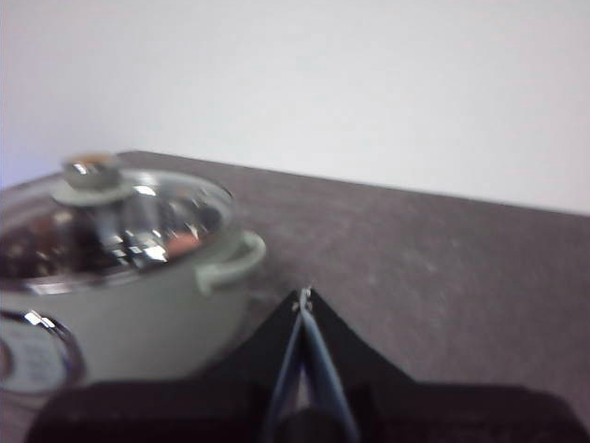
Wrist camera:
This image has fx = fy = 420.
- camera to point column 58, row 117 distance pls
Give it in centimetres. Format: JSON
- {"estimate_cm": 116.6}
- If I drew a straight line from point column 58, row 117 to point column 64, row 51, how long would it be, in centimetres? Format: JSON
- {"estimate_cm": 18.9}
- Looking at this photo, would you say point column 338, row 234 is nearer to the camera than point column 114, row 358? Format: JSON
- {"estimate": false}
- How far off is point column 549, row 360 from point column 114, row 358, in centimetres? Format: JSON
- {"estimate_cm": 38.4}
